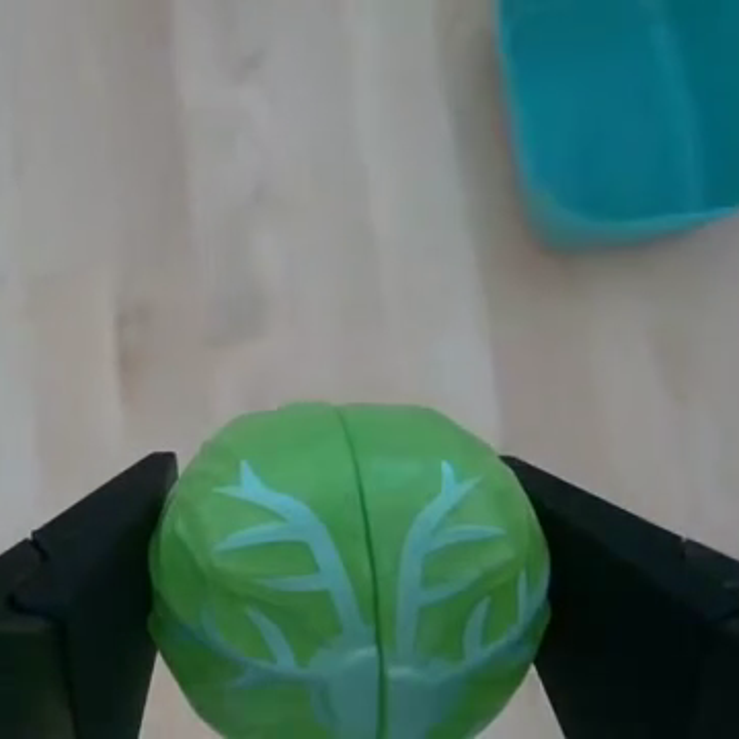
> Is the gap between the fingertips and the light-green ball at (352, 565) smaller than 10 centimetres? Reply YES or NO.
YES.
